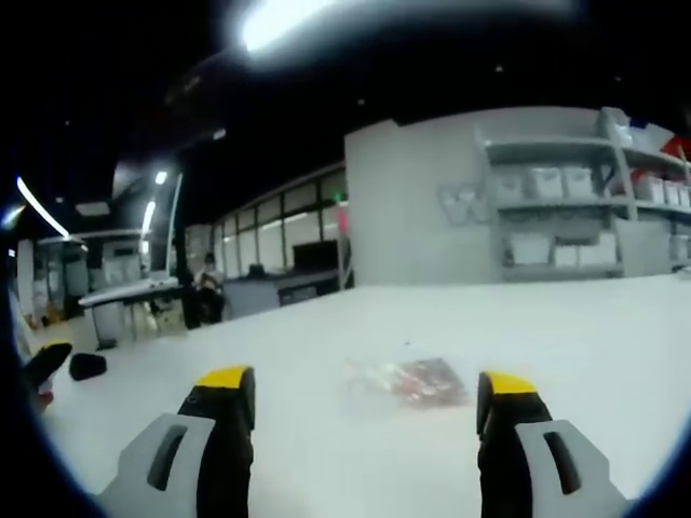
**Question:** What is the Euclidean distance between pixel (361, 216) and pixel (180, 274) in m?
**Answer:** 2.52 m

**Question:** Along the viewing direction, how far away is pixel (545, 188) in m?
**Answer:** 1.36 m

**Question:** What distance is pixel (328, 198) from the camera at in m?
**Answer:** 3.73 m

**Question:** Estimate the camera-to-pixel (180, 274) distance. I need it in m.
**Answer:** 0.50 m

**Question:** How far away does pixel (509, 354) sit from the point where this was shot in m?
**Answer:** 0.26 m

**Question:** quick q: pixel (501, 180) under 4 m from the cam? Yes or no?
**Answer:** yes

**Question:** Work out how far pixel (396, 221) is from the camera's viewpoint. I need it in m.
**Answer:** 2.71 m

